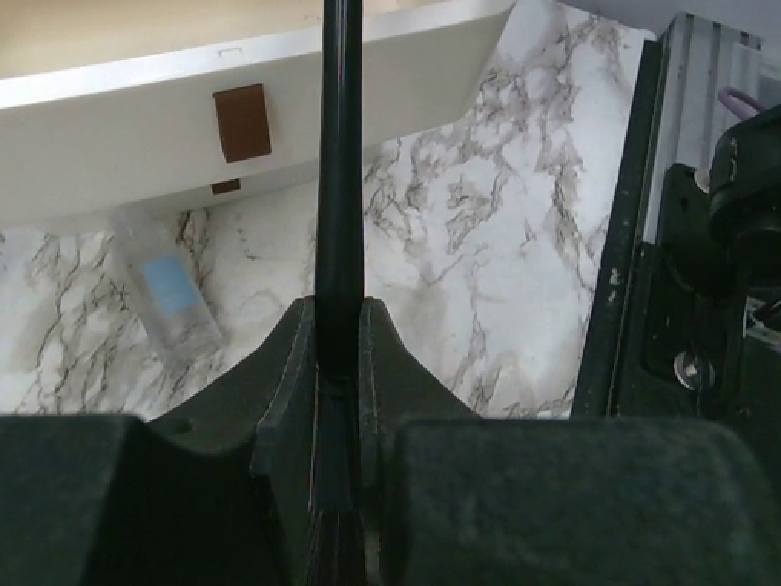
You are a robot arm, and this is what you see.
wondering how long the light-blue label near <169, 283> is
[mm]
roughly 38 mm
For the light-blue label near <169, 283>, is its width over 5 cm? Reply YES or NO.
NO
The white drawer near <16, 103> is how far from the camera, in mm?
roughly 209 mm
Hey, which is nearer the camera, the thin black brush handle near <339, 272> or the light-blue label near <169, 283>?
the thin black brush handle
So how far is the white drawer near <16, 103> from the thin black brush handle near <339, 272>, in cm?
roughly 14.7 cm
